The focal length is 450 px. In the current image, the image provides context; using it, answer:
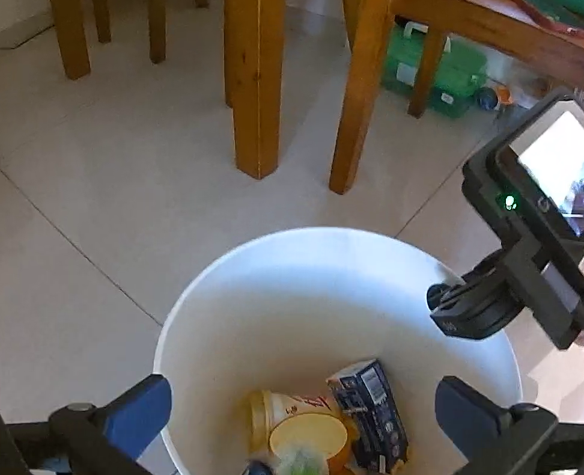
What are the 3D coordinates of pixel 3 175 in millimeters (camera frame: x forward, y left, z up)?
(805, 621, 148)

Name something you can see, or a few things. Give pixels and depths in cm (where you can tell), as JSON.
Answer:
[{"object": "blue carton", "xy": [369, 412]}, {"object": "cream cup", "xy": [285, 415]}, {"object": "white bin", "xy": [285, 280]}, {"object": "green case", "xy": [461, 73], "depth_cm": 93.9}]

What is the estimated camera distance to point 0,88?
1.091 m

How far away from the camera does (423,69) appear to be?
0.906 metres

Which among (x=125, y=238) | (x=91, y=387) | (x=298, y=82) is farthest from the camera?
(x=298, y=82)

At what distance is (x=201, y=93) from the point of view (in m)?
1.007

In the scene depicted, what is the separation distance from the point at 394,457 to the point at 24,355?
51.5 cm

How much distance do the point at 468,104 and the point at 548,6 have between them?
0.641 metres

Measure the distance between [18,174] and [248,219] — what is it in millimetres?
527

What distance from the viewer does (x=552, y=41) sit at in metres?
0.393

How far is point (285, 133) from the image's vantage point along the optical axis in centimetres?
89.6

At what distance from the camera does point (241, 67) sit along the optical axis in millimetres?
658

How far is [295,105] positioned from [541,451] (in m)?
0.965

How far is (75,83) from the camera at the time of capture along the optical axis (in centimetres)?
107.1

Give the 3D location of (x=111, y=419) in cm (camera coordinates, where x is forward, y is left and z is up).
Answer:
(9.3, 4.4, -4.3)

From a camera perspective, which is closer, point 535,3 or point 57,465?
point 57,465

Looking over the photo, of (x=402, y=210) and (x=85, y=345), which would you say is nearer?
(x=85, y=345)

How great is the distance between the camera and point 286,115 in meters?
0.944
